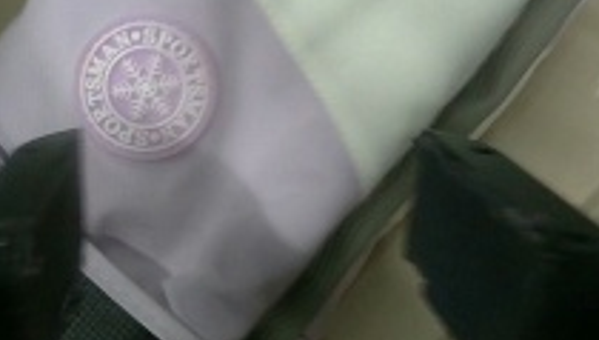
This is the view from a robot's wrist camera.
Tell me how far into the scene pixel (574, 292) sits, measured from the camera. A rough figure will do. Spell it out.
seven centimetres
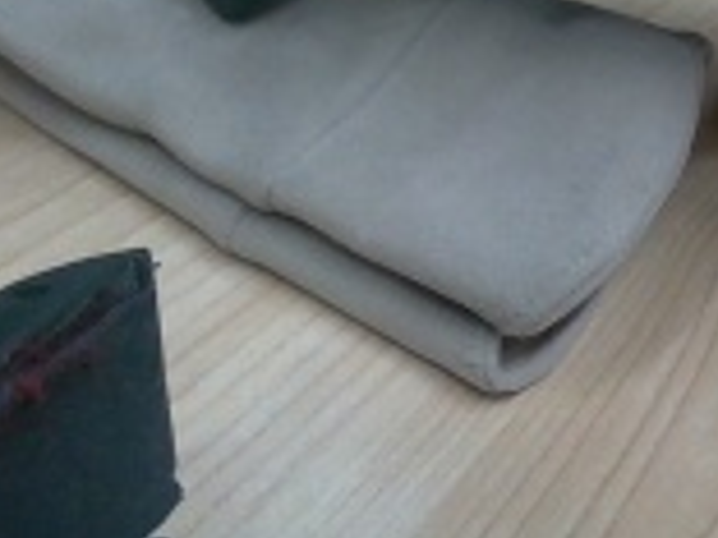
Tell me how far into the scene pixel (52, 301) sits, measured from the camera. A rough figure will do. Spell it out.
eight centimetres
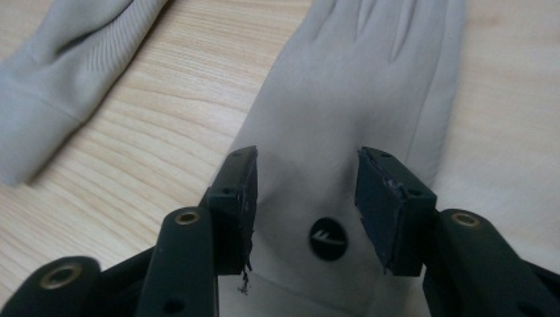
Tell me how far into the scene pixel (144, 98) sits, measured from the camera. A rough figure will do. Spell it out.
sixteen centimetres
